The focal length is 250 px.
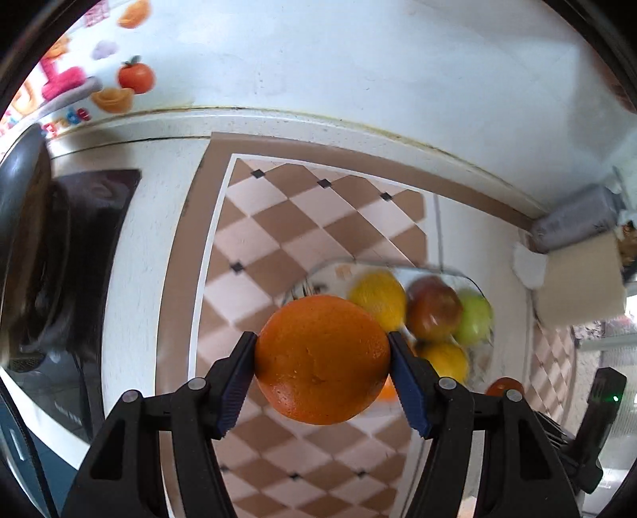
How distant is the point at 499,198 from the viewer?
34.7cm

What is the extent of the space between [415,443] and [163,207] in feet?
1.451

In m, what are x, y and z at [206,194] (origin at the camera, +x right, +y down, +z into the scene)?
(-0.138, -0.092, 0.263)

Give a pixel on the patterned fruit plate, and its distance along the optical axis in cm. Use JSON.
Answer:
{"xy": [318, 274], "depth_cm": 24.3}

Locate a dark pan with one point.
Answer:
(36,255)

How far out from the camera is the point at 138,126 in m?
0.234

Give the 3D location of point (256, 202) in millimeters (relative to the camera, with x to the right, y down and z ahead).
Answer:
(-75, -80, 272)

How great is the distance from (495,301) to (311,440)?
0.329 m

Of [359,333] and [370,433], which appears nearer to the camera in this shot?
[359,333]

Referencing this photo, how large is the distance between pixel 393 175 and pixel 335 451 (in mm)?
366

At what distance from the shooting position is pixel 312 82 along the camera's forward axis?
0.211 meters

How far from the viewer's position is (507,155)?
0.840 feet

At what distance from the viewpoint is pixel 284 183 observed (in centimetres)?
28.4

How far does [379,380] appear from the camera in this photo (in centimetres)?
9.6

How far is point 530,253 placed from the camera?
1.108 feet

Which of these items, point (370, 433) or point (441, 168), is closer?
point (370, 433)

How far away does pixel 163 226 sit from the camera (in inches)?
9.69

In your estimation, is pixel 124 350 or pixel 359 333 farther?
pixel 124 350

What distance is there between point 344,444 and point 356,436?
0.017m
